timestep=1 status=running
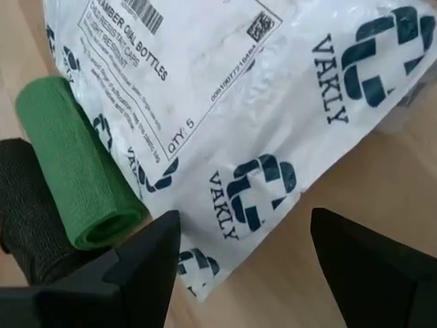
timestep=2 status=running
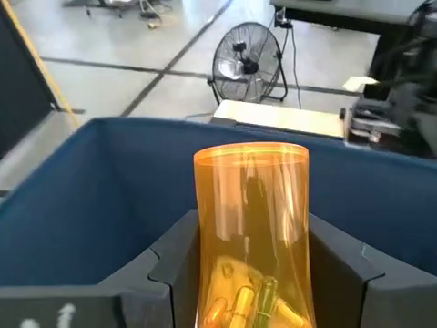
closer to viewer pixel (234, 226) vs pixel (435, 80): pixel (234, 226)
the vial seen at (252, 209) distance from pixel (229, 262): 0.016 meters
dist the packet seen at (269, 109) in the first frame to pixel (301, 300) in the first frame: 0.084 meters
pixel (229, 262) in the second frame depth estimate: 0.082 meters
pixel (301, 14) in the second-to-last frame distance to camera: 0.086 meters
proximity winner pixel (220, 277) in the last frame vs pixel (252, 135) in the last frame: pixel (220, 277) in the last frame
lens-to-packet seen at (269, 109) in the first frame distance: 0.091 meters
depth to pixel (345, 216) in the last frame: 0.297 meters
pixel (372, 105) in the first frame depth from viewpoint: 0.082 meters
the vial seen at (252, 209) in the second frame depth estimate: 0.081 meters
